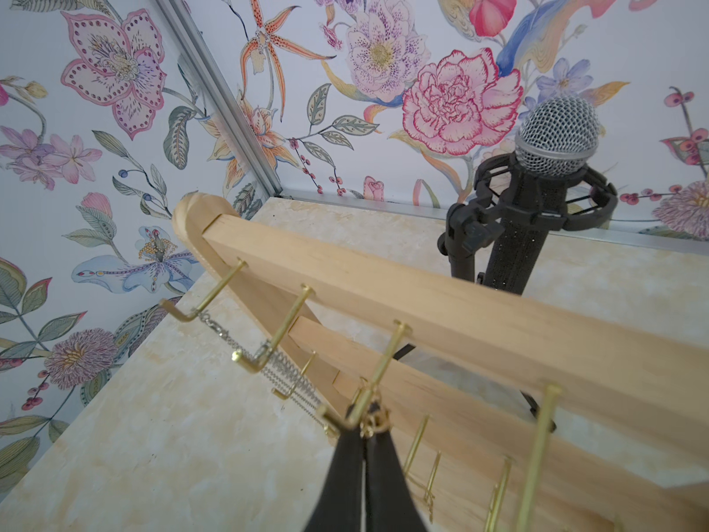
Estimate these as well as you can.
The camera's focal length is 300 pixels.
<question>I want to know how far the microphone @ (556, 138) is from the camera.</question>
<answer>0.192 meters.</answer>
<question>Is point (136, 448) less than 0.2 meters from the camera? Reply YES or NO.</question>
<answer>NO.</answer>
